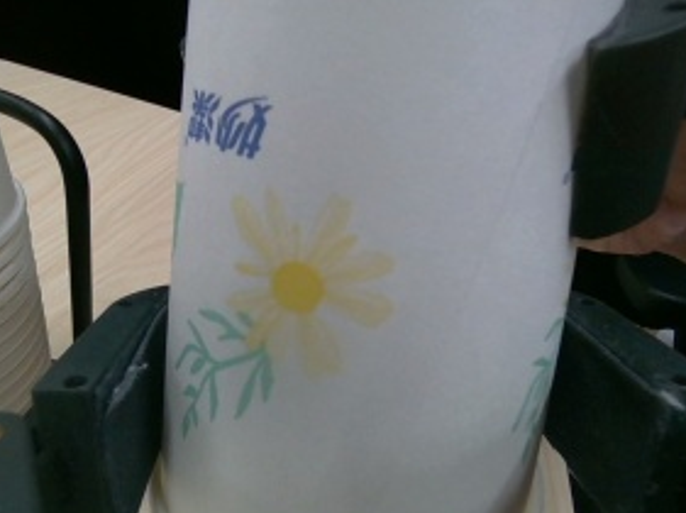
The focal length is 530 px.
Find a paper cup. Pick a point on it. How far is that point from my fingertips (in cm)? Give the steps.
Where the fingertips would meet: pixel (343, 321), depth ≈ 11.4 cm
Paper cup: pixel (374, 257), depth ≈ 5.5 cm
Forward = object depth - fingertip depth = 5.5 - 11.4 = -5.9 cm
Right of the fingertips ≈ -0.2 cm
Down from the fingertips ≈ -1.0 cm
Total distance = sqrt(forward^2 + right^2 + down^2) = sqrt((-5.9)^2 + (-0.2)^2 + (-1.0)^2) = 6.0 cm
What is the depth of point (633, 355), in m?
0.07
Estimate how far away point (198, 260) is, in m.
0.07
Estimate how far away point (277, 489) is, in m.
0.07
